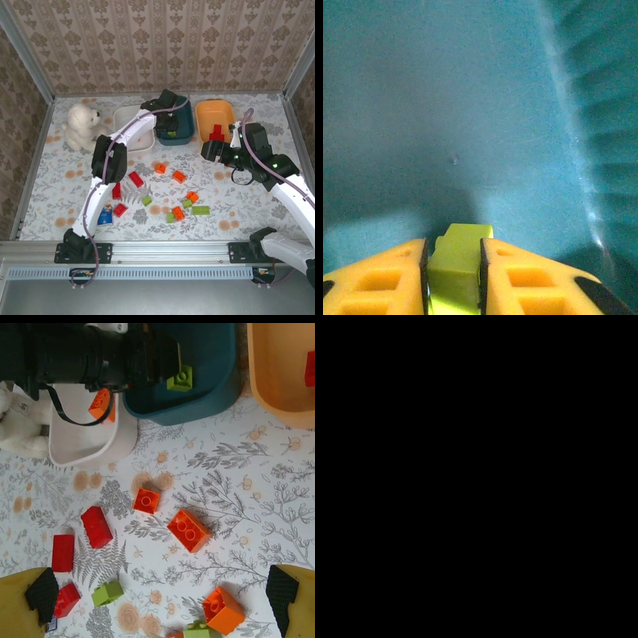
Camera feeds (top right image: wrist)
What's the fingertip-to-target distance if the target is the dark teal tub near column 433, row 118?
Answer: 6 centimetres.
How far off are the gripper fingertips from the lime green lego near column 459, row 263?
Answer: 1 centimetre.
